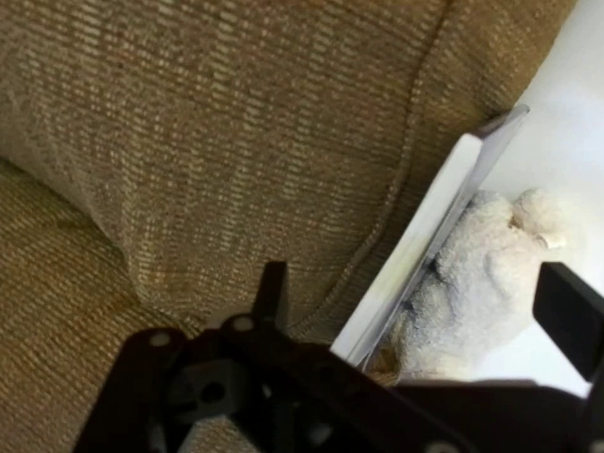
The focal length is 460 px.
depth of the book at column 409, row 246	0.181m
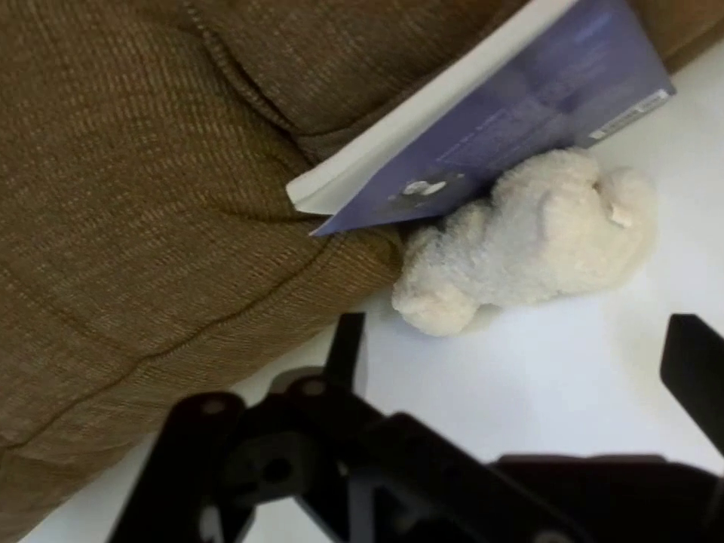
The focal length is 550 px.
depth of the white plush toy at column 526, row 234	0.306m
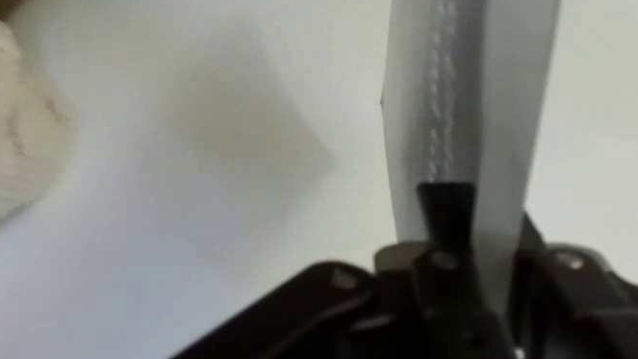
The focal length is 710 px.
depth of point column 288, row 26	0.461m
